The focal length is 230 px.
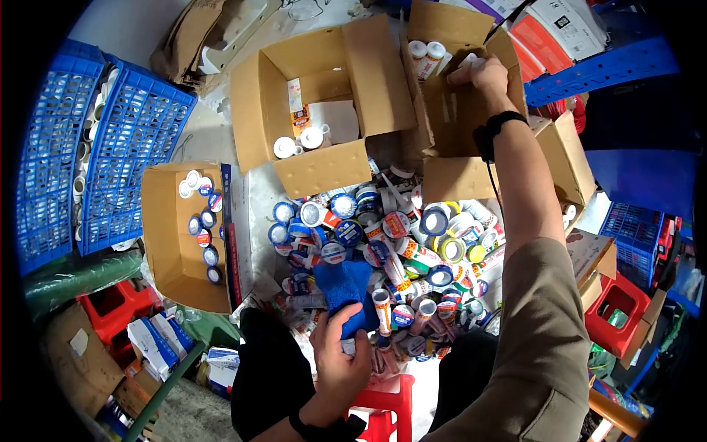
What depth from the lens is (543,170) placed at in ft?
0.714

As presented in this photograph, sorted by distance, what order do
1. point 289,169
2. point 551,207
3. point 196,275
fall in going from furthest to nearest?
1. point 196,275
2. point 289,169
3. point 551,207

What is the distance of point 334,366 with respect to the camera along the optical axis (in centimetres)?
22.7

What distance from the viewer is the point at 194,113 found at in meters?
0.614

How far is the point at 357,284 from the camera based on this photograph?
1.077 feet

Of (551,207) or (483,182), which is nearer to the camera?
(551,207)

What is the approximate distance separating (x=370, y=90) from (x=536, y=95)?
50.5cm

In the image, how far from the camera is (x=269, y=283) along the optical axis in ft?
2.340

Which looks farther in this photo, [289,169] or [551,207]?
[289,169]

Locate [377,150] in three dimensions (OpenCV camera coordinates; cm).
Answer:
(3.4, -19.4, 63.4)

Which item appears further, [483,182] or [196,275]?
[196,275]

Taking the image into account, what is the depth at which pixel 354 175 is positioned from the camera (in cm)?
47.6

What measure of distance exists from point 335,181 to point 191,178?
0.567 metres

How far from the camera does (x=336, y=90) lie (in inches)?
24.05

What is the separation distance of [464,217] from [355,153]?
34.6 cm

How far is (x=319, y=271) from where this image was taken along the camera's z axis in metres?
0.361

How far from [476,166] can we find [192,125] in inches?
37.05

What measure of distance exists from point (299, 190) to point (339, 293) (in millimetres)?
274

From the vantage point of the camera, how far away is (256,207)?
0.684 m

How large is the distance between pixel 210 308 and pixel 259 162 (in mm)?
694

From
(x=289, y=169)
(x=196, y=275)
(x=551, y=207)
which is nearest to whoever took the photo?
(x=551, y=207)

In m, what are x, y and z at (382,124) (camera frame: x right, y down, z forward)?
(0.032, -0.178, 0.407)

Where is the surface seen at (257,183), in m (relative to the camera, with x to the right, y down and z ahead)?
(-0.352, -0.112, 0.674)
